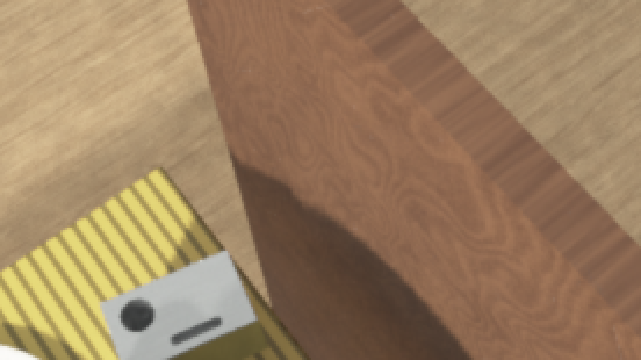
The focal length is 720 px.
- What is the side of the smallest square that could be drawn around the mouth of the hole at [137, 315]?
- Roughly 1.8 centimeters
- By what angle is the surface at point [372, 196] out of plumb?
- Roughly 0°
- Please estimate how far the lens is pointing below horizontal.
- Roughly 65°
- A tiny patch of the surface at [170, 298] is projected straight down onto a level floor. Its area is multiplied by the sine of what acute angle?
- Roughly 90°
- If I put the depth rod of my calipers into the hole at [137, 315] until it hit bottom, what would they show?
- Roughly 3.6 centimeters
